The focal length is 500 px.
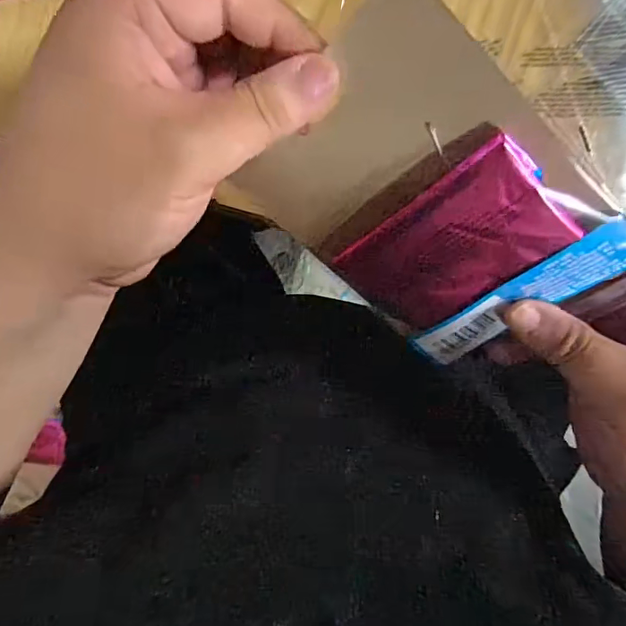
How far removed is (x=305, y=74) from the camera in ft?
0.568

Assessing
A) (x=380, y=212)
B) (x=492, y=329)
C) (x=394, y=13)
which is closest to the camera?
(x=394, y=13)

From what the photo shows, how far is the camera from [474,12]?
0.880ft

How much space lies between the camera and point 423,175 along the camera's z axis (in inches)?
7.97

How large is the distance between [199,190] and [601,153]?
0.752ft

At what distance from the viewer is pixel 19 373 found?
220 mm

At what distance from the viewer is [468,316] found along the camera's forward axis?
236 mm

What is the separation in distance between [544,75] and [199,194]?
213 mm

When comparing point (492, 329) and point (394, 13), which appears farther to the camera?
point (492, 329)

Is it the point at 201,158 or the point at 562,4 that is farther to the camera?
the point at 562,4

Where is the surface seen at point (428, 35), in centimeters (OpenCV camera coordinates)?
(3.8, -9.1, 16.3)

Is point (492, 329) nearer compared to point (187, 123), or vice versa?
point (187, 123)

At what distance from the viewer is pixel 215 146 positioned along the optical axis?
0.554 ft

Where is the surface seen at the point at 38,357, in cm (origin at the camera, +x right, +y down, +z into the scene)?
(-11.6, 1.9, 21.6)

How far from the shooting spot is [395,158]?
20.2 cm

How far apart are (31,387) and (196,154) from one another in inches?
5.65

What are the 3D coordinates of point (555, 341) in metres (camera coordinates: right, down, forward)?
(0.108, 0.013, 0.221)

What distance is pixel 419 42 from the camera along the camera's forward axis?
16.6cm

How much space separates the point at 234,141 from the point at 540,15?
0.208 meters

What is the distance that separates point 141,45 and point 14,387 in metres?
0.155

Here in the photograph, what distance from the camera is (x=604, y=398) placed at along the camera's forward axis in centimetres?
21.3

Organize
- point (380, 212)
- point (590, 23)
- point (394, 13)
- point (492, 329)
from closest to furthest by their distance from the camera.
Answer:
point (394, 13) → point (380, 212) → point (492, 329) → point (590, 23)
